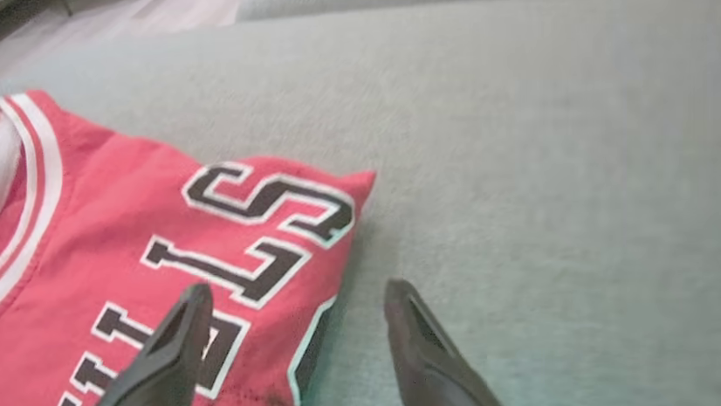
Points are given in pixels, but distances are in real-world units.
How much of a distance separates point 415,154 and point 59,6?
265.6 cm

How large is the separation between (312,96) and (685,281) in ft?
0.692

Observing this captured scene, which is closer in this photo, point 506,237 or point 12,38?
point 506,237

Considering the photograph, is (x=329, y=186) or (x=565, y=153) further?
(x=565, y=153)

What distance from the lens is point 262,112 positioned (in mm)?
279

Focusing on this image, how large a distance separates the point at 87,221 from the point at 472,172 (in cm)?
17.4

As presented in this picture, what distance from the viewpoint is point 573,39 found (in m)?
0.289

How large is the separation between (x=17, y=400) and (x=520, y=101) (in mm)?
267

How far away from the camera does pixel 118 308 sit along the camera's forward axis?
0.485 feet

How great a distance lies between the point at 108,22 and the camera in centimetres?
175.8

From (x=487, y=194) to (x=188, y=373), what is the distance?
15.4 centimetres

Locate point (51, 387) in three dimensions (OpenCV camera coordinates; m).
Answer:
(-0.112, 0.066, 0.134)

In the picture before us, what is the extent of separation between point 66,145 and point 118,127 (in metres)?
0.105

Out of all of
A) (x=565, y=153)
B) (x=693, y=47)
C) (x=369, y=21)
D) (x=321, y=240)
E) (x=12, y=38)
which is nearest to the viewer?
(x=321, y=240)

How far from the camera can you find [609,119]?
226mm

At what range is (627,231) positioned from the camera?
7.03 inches

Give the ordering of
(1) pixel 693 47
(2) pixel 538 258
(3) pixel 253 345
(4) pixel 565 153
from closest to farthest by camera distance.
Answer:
(3) pixel 253 345 → (2) pixel 538 258 → (4) pixel 565 153 → (1) pixel 693 47

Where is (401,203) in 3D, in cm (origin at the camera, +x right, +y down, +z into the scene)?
(1.8, 0.0, 20.4)

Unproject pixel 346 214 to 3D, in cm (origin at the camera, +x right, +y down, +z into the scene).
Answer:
(-0.6, 0.4, 16.2)

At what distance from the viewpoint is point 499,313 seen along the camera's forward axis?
0.161m

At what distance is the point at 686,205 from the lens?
184 millimetres

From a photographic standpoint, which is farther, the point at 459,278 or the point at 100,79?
the point at 100,79

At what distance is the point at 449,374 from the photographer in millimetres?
77
